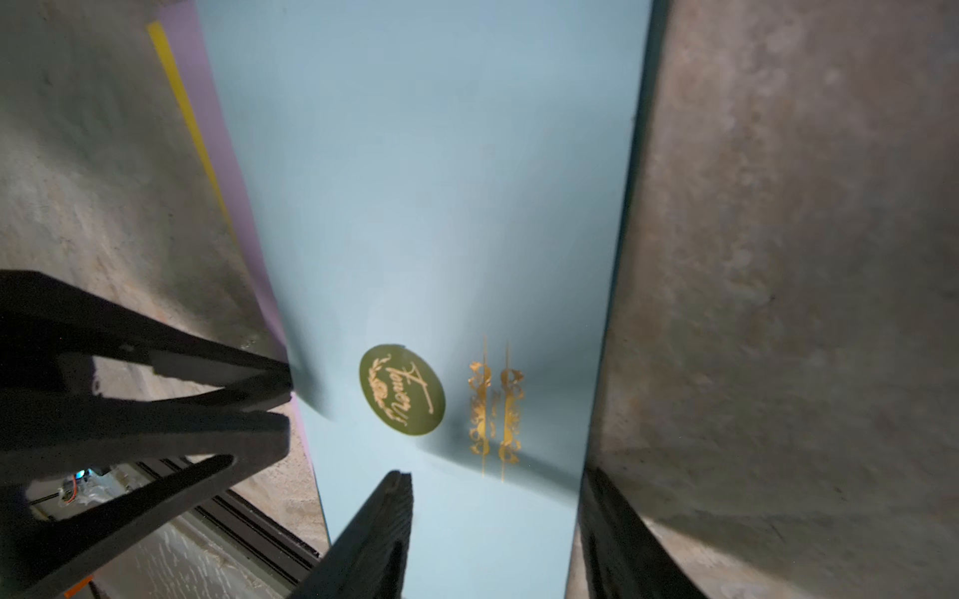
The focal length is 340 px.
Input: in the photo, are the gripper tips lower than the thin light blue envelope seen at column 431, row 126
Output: yes
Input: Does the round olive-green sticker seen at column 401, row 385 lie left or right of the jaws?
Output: left
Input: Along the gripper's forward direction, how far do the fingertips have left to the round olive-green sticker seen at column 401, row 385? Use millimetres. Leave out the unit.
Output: 24
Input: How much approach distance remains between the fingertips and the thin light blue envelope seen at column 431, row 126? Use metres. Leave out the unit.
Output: 0.022
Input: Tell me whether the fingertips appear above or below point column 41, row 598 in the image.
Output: above
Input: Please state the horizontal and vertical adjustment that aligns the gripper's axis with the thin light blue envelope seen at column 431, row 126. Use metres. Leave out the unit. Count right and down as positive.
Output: (-0.014, -0.086)
